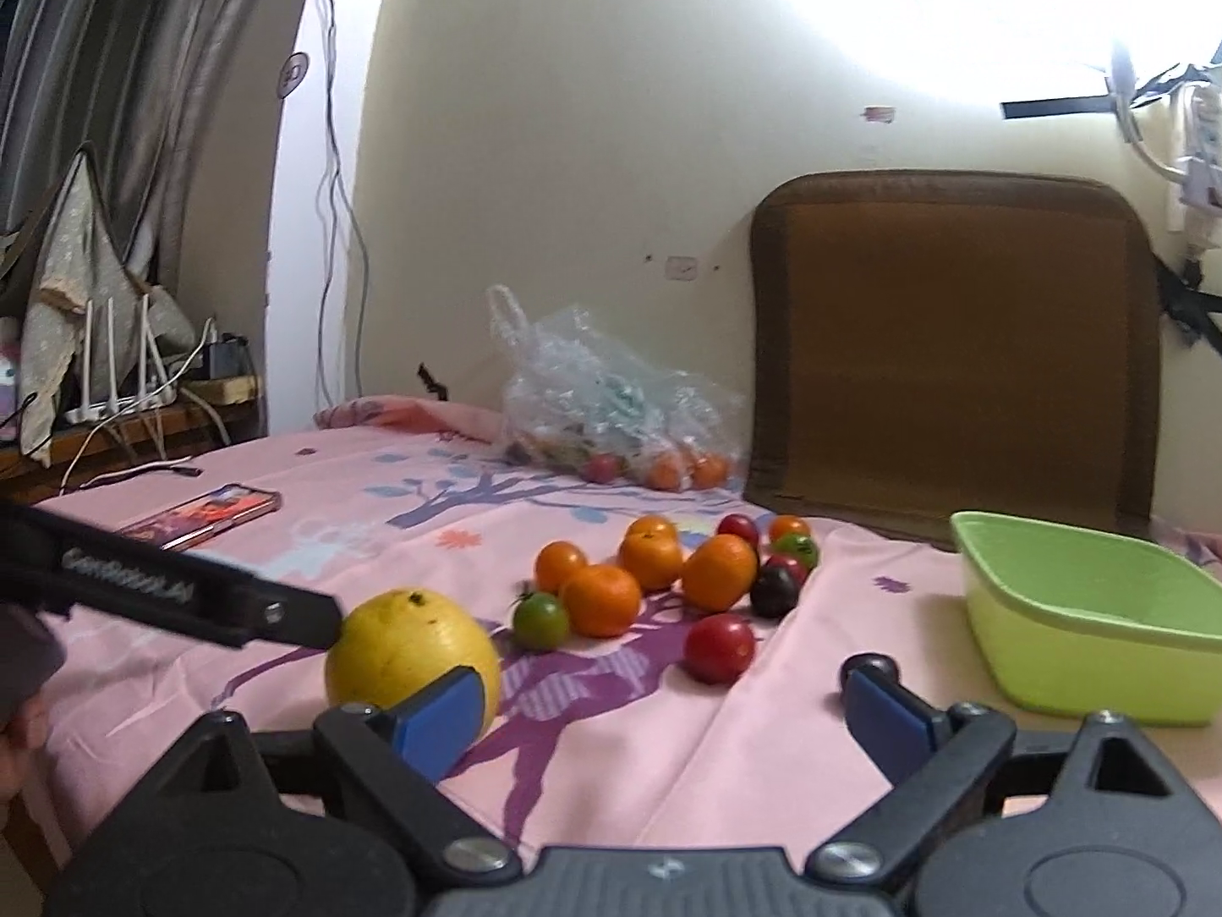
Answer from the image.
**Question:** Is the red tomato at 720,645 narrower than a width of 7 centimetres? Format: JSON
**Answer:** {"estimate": true}

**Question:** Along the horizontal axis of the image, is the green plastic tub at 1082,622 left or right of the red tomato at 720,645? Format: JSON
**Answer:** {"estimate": "right"}

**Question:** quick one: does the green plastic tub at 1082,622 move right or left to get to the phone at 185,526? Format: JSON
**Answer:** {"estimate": "left"}

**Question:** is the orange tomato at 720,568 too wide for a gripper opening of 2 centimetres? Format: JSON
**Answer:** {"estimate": true}

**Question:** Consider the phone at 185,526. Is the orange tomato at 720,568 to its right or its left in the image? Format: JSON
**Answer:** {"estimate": "right"}

